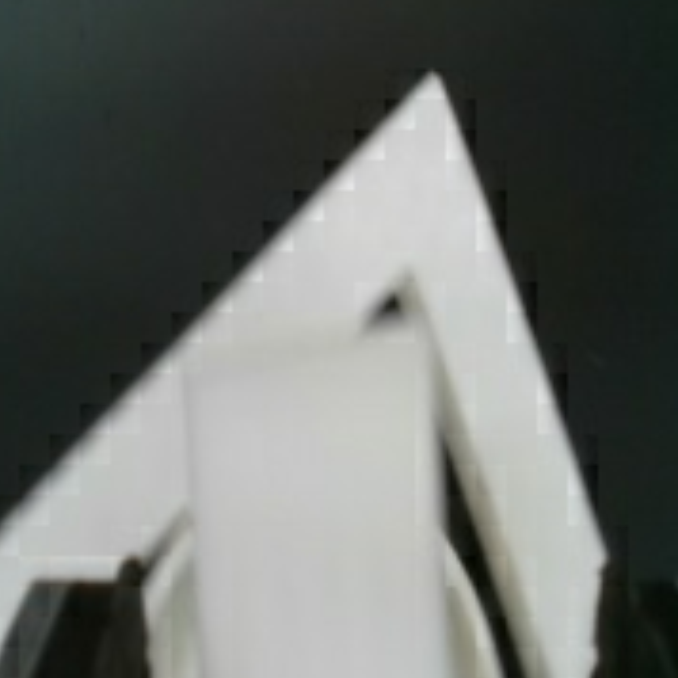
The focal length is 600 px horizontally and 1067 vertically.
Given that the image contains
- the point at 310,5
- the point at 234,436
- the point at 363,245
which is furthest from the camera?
the point at 310,5

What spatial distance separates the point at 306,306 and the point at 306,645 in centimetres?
6.3

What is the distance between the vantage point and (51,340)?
6.46 inches

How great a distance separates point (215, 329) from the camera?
0.141 meters

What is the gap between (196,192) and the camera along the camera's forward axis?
0.168 m

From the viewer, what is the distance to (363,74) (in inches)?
6.78

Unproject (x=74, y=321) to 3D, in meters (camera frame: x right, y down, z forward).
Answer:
(-0.073, -0.003, 0.165)

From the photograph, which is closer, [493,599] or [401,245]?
[401,245]

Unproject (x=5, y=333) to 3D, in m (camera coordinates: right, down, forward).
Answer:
(-0.090, -0.001, 0.163)

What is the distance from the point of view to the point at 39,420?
0.537ft

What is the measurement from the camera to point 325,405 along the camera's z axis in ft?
0.289

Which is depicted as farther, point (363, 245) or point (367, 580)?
point (363, 245)

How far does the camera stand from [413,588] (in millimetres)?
89

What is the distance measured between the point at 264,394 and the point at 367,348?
0.61 inches

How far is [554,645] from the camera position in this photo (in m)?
0.153

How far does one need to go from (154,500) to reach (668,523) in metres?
0.149

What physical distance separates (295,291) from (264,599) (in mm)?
62

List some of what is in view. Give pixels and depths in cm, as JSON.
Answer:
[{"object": "leg", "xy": [318, 497], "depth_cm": 8.8}]
